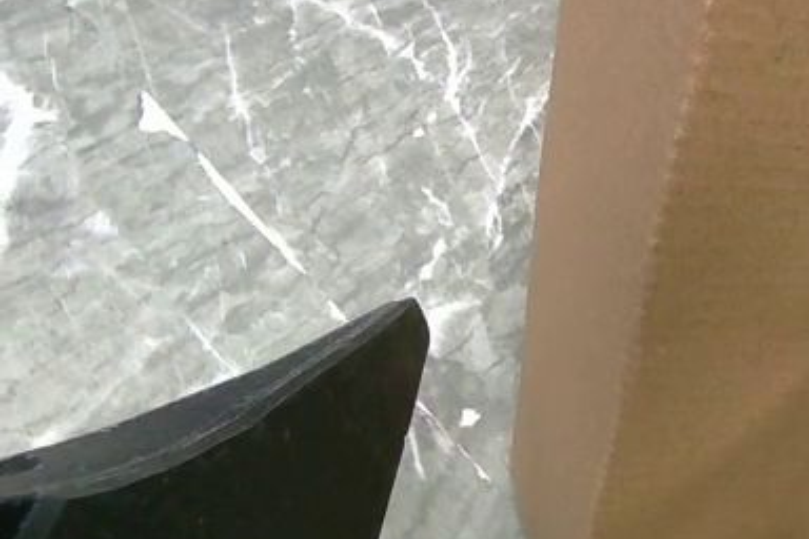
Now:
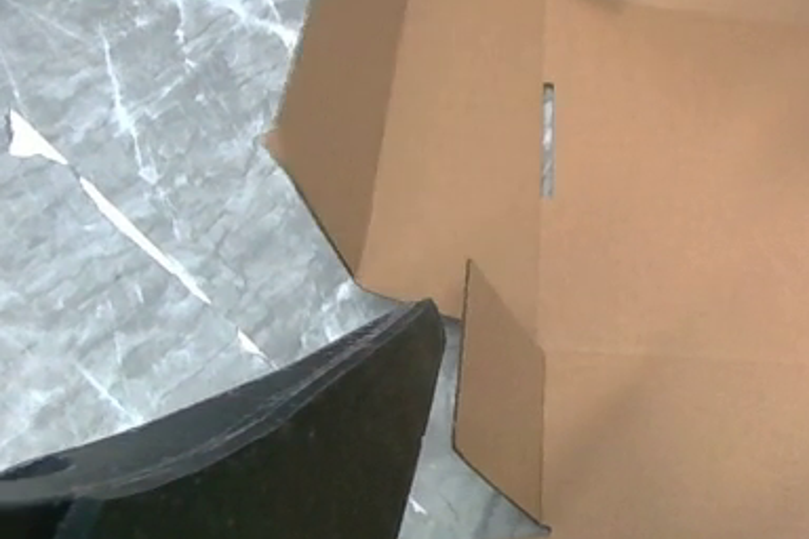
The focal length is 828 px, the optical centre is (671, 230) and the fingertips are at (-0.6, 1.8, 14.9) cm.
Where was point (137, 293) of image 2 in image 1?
[241, 259]
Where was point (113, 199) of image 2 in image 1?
[226, 174]
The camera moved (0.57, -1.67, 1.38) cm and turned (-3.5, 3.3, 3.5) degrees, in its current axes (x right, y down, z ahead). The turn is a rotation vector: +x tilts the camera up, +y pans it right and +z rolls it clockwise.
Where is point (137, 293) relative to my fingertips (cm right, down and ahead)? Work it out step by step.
In image 1: (241, 259)
Lens distortion: small
Without the rotation = (241, 259) rotated by (3.5, -3.3, -3.5) degrees = (180, 237)
Shift in y = 237 - 293 = -56 px
Pixels from centre = 237 - 230 = 7 px
Depth = (focal length × move down - pixels from centre × move ahead) / shift = (828 × (-1.67) - 7 × 1.38) / (-56) = (-1382.76 - 9.66) / (-56) = -1392.42 / (-56) = 24.9 cm
Right of the camera ≈ -16.3 cm
Down from the camera ≈ 1.9 cm
From the fingertips = (right, down, depth) - fingertips = (-16.3, 1.9, 24.9) - (-0.6, 1.8, 14.9) = (-15.7, 0.1, 10.0) cm
Would the fingertips close on that exact spot? no
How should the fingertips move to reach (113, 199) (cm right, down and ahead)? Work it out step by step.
In image 1: (226, 174)
Lens distortion: small
Without the rotation = (226, 174) rotated by (3.5, -3.3, -3.5) degrees = (156, 150)
Shift in y = 150 - 199 = -49 px
Pixels from centre = 150 - 230 = -80 px
Depth = (focal length × move down - pixels from centre × move ahead) / shift = (828 × (-1.67) - (-80) × 1.38) / (-49) = (-1382.76 - (-110.4)) / (-49) = -1272.36 / (-49) = 26.0 cm
Right of the camera ≈ -17.8 cm
Down from the camera ≈ -1.0 cm
From the fingertips = (right, down, depth) - fingertips = (-17.8, -1.0, 26.0) - (-0.6, 1.8, 14.9) = (-17.2, -2.8, 11.1) cm
Would the fingertips close on that exact spot? no
